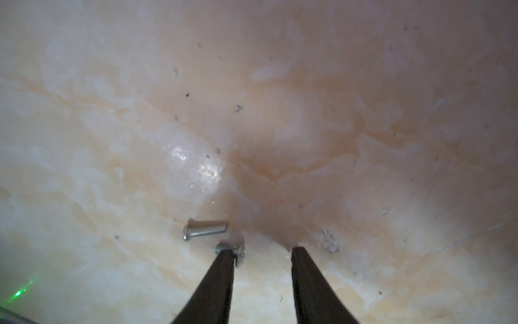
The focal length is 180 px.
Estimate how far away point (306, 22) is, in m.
0.074
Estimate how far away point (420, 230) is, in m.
0.099
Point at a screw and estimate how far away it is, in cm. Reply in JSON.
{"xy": [204, 227], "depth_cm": 9.9}
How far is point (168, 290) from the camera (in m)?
0.110
